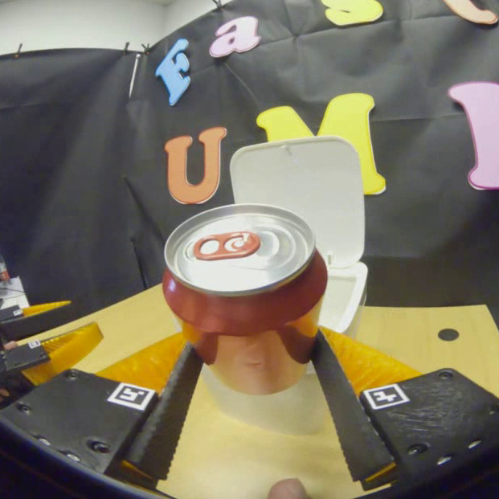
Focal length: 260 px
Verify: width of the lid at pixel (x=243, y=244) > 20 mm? Yes
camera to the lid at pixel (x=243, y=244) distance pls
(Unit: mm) 88 mm
